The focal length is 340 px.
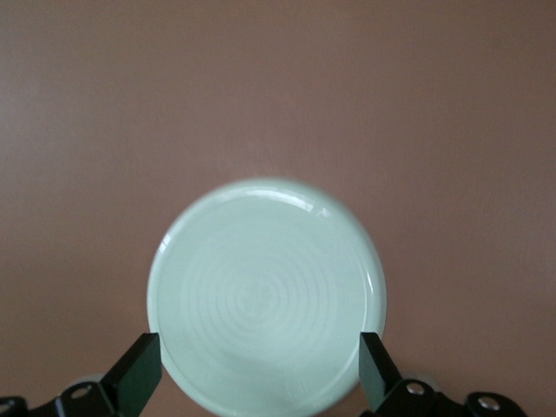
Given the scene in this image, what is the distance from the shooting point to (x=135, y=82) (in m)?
0.298

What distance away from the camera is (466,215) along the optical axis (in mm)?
236

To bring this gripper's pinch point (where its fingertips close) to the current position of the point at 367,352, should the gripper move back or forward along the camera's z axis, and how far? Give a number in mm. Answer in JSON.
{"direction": "back", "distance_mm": 31}

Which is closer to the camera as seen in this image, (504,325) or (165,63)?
(504,325)

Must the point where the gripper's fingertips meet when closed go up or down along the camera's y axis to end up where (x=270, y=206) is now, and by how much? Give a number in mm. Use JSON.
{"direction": "up", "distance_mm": 67}

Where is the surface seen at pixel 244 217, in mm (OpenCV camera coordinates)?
(-27, 4, 254)

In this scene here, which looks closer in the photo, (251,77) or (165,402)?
(165,402)

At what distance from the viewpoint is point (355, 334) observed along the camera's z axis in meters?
0.228

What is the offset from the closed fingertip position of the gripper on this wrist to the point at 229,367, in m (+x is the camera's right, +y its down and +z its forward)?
(-0.026, 0.048, 0.074)

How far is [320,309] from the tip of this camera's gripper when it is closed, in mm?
80

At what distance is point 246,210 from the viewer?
0.254 metres

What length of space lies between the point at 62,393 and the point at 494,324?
0.797 ft

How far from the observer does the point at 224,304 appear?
246 millimetres

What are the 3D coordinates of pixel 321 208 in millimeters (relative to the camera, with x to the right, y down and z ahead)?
(29, -3, 246)

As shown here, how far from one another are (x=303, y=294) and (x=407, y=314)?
0.073 meters

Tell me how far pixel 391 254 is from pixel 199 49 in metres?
0.234

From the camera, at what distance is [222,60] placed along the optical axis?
287mm

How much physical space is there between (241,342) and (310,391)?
2.27 inches

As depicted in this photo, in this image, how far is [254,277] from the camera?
0.805 feet

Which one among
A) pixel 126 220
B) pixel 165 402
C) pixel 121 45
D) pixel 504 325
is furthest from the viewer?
pixel 121 45

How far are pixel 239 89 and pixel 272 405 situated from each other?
0.242 m

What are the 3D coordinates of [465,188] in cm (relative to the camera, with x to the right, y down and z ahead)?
(13.2, -1.7, 23.9)

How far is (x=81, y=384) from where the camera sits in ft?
0.348

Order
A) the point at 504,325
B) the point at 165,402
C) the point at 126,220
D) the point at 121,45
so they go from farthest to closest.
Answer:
the point at 121,45, the point at 126,220, the point at 165,402, the point at 504,325

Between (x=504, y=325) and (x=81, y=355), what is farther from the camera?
(x=81, y=355)

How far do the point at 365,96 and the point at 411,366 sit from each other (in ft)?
0.653

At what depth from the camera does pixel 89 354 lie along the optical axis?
0.267 metres
